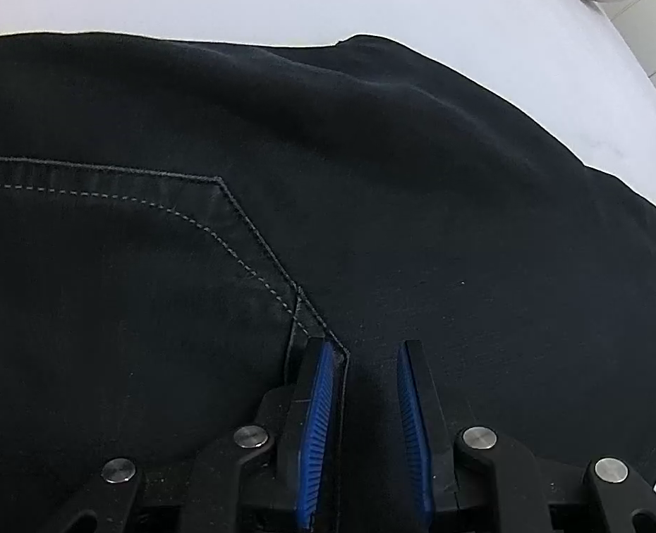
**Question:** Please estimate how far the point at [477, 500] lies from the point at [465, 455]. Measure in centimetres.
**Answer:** 0.9

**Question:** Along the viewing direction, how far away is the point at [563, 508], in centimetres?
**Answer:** 5.9

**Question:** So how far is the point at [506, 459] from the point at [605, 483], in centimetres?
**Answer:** 1.9

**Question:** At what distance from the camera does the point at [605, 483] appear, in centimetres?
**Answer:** 5.6

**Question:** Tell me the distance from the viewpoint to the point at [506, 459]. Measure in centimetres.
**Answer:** 6.7

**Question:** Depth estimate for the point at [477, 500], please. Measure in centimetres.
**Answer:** 6.3

